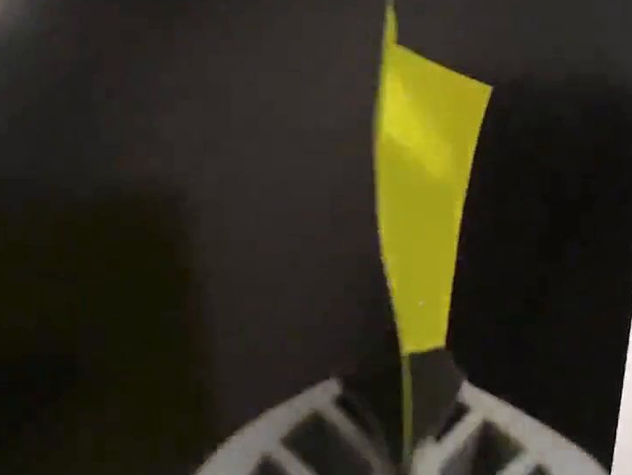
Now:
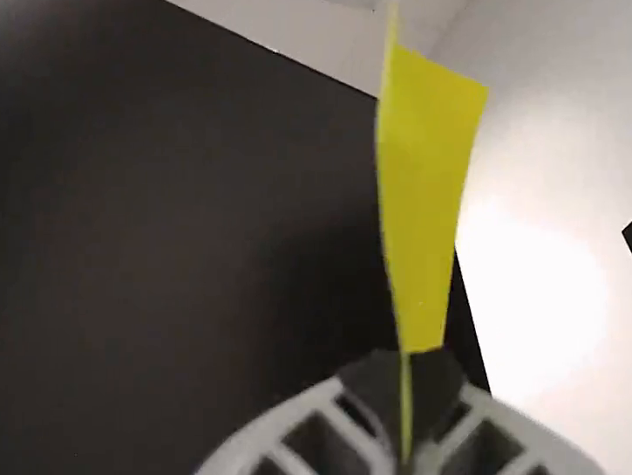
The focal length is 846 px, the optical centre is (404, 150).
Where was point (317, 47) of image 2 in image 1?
out of view
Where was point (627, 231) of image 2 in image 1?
out of view
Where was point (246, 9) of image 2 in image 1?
out of view
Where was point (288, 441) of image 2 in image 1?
on the gripper
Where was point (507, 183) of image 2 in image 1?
out of view
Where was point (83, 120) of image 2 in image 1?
out of view
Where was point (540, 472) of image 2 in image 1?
on the gripper
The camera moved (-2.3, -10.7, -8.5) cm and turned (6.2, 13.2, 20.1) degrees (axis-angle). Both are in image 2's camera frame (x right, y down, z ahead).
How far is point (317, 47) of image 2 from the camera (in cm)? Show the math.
Match in image 1: out of view, so can't triangulate
Depth by eye ≈ 283.0 cm
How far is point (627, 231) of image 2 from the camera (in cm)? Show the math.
Match in image 1: out of view, so can't triangulate
Depth by eye ≈ 185.7 cm
